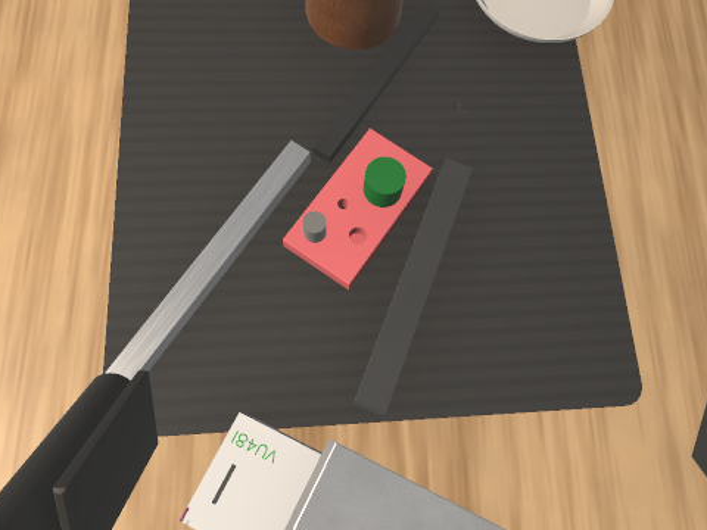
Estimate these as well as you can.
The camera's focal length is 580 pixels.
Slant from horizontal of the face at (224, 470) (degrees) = 0°
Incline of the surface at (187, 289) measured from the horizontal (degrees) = 0°
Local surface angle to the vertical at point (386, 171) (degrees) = 90°
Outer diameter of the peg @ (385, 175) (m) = 0.021 m
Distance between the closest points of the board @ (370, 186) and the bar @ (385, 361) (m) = 0.004 m
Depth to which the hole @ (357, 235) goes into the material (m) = 0.009 m
